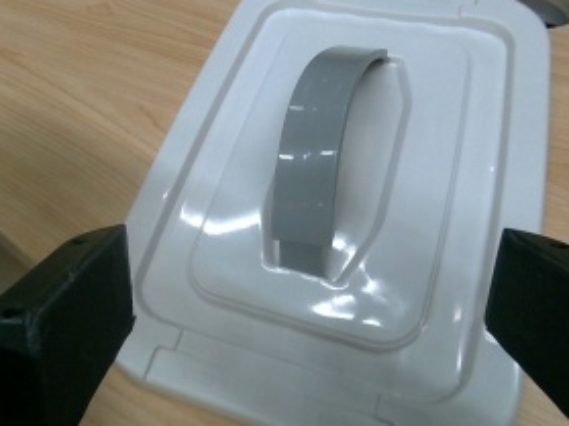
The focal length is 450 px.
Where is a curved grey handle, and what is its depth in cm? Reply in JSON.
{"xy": [315, 123], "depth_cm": 16.7}
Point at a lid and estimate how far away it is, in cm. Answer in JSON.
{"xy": [339, 349], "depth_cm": 17.6}
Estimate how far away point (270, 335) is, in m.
0.18
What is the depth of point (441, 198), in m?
0.20
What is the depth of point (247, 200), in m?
0.21
